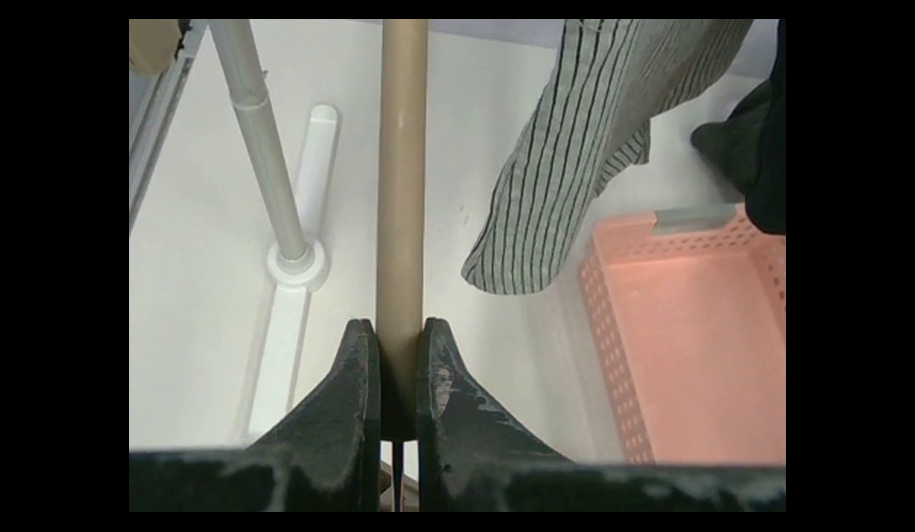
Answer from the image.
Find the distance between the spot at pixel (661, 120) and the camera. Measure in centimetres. ~74.0 cm
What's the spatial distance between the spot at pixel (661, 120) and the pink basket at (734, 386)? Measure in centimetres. ~30.9 cm
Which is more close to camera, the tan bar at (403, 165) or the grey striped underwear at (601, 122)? the tan bar
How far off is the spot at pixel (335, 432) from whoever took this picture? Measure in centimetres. ~8.2 cm
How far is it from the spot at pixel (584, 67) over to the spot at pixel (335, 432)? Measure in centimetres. ~19.5 cm
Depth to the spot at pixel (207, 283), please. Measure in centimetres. ~59.4 cm
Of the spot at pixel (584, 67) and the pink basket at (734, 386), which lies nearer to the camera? the spot at pixel (584, 67)
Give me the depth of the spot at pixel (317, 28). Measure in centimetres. ~74.3 cm
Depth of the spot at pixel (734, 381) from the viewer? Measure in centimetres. ~61.9 cm
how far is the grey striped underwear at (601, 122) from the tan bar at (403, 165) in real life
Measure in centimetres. ~17.3 cm
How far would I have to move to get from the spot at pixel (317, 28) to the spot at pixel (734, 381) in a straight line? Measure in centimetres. ~59.9 cm
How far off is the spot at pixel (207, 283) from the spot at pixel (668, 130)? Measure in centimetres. ~53.3 cm
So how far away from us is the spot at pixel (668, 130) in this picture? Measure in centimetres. ~73.5 cm
